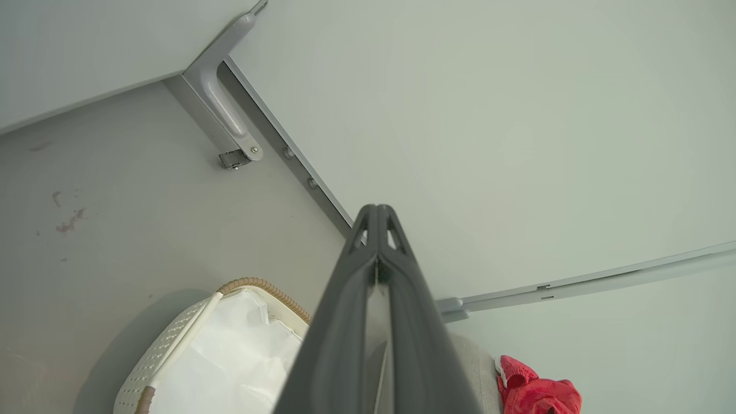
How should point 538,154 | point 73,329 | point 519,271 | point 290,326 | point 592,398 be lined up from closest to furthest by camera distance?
point 73,329
point 290,326
point 538,154
point 519,271
point 592,398

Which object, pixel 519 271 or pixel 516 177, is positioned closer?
pixel 516 177

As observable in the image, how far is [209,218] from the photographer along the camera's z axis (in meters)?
0.544

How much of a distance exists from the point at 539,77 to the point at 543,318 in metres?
0.773

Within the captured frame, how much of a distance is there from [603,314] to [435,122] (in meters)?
0.815

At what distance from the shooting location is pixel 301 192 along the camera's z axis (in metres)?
0.794

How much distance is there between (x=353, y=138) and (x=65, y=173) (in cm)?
50.9

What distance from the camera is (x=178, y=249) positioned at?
47.9cm

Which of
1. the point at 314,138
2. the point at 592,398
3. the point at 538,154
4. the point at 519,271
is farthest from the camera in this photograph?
the point at 592,398

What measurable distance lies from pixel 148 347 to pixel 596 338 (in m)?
1.221

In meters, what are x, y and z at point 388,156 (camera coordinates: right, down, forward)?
(0.048, -0.100, 0.678)

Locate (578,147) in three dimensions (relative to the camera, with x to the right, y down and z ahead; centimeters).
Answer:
(43.6, -10.3, 57.2)

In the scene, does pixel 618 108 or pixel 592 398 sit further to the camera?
pixel 592 398

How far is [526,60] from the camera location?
0.504m

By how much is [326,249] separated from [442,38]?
23.31 inches

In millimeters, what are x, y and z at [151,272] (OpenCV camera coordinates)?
(-349, 122, 434)

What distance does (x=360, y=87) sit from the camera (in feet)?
1.960

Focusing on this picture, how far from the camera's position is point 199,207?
53.6 cm

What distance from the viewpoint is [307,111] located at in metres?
0.656

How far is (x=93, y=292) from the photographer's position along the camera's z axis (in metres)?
0.366

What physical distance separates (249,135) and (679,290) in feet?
3.902

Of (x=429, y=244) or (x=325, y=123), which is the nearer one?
(x=325, y=123)

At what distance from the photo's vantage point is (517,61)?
0.509m
